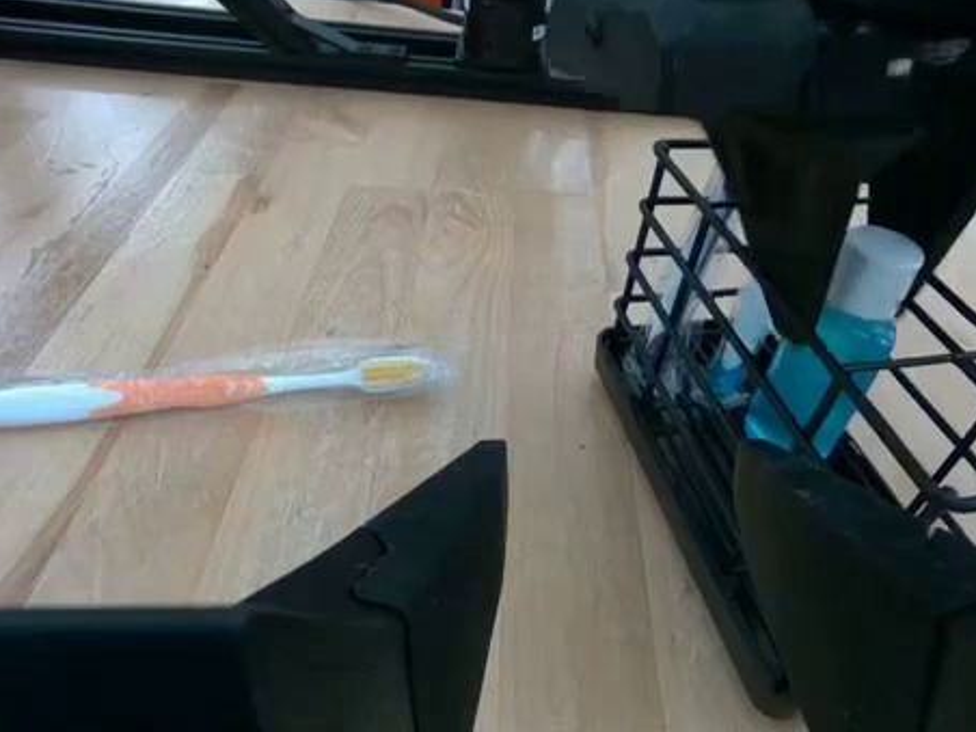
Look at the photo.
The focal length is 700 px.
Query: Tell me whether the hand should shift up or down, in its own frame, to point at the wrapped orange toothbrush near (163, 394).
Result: down
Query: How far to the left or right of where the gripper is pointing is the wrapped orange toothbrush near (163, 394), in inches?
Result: left 6.1 inches
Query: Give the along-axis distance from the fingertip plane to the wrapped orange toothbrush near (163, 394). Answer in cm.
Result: approx. 13.7 centimetres
